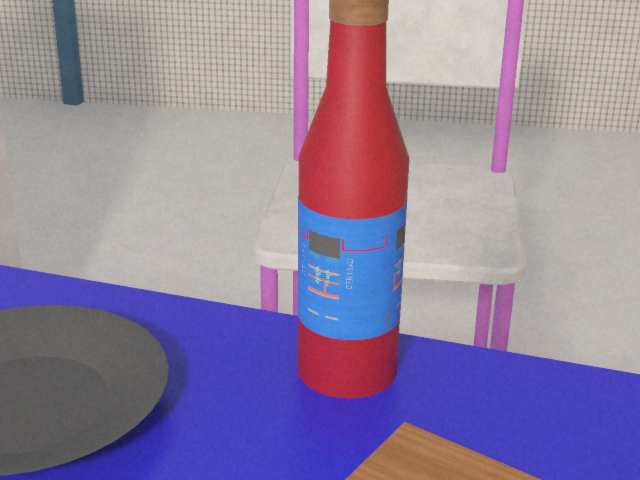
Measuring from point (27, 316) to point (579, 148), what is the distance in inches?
111.86

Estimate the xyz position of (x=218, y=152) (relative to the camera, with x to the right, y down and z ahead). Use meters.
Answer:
(-0.322, -0.278, 3.173)

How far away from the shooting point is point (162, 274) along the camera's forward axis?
2463 mm

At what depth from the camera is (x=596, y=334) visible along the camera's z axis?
224.6 centimetres

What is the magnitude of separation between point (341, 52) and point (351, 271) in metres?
0.117

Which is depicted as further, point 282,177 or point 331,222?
point 282,177

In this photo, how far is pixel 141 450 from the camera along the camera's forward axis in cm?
53.3

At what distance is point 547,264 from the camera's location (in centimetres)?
253.8

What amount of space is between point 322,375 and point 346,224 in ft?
0.327

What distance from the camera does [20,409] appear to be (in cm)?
55.7

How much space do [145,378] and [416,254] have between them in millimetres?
1059

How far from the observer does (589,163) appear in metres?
3.136

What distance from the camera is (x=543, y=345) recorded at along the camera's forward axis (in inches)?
86.74

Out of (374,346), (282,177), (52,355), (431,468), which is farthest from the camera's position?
(282,177)

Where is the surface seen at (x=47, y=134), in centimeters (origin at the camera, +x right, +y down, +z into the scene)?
(-89.8, -34.8, 329.1)

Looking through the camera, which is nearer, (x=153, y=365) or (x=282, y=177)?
(x=153, y=365)

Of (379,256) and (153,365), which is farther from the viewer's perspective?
(153,365)

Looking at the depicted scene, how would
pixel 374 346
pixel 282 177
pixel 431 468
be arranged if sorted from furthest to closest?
pixel 282 177
pixel 374 346
pixel 431 468

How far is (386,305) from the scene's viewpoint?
0.557 meters

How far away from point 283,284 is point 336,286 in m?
1.888

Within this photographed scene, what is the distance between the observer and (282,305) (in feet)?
7.675

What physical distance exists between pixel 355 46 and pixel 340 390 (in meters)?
0.199

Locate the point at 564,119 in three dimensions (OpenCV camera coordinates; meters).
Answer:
(0.831, -0.410, 3.394)
